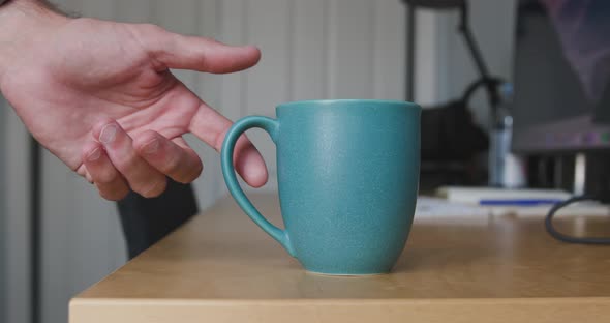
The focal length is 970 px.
Judging from the image, the mug rim is about 8.4 cm long.
The span of the mug handle along its longest direction is 8.9 cm.
The mug handle is at a depth of 59.5 cm.
The mug handle has a width of 3.9 cm.
Width-wise, the teal mug at [339, 180] comes in at 10.7 cm.
